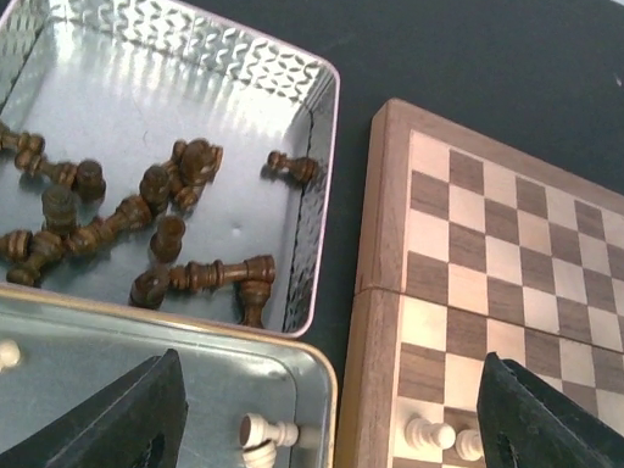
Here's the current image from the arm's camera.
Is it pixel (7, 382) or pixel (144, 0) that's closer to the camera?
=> Pixel (7, 382).
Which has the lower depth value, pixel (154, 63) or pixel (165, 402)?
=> Pixel (165, 402).
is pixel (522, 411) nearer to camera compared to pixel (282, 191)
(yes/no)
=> Yes.
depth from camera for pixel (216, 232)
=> 10.9 in.
